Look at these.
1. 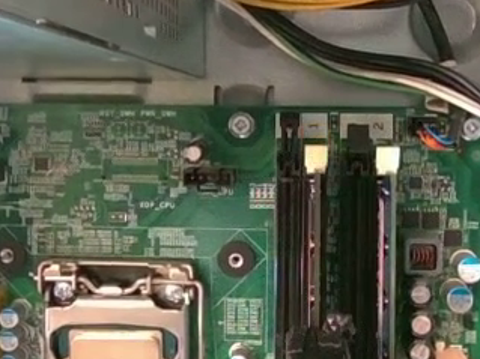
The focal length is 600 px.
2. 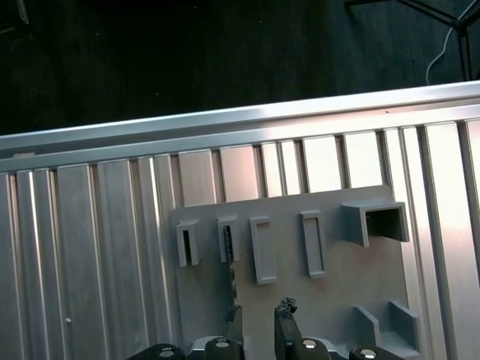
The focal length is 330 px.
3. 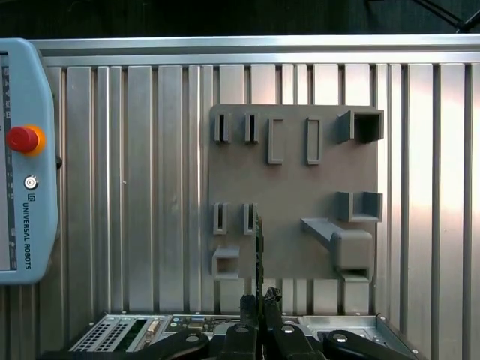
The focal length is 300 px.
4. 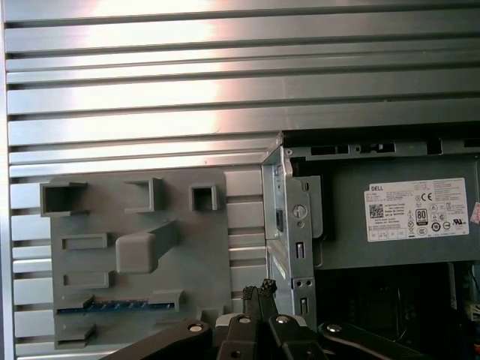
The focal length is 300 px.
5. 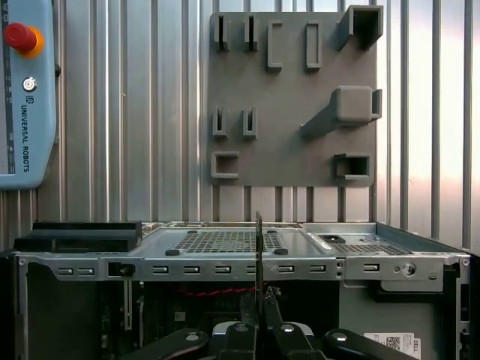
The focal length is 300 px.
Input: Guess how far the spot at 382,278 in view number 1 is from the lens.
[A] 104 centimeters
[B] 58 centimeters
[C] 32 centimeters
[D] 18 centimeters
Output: D
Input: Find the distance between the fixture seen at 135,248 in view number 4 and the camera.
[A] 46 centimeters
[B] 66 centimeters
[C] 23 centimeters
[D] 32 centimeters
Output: C
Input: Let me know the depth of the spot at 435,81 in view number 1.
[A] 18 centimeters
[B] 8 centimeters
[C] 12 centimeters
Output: A
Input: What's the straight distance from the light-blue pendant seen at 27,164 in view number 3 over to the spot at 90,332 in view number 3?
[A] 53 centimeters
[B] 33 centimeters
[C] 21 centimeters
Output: C
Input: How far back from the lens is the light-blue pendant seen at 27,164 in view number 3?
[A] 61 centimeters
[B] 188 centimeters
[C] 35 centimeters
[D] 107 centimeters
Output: C
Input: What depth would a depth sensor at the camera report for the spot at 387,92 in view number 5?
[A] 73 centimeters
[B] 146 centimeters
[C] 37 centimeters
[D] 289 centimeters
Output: C
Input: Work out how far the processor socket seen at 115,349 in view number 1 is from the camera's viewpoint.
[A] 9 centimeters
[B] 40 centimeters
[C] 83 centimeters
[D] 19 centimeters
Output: D
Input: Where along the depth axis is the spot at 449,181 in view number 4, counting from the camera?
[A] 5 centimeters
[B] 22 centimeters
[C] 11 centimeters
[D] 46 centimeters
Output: B
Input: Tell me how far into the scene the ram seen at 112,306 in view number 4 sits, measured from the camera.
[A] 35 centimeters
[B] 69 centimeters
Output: A
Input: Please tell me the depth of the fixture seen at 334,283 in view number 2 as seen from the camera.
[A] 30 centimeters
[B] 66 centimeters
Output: A
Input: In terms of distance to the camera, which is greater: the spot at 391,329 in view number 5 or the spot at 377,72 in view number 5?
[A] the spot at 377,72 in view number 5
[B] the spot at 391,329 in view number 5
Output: A
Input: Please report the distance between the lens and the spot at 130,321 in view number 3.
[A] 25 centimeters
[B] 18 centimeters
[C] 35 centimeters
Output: C
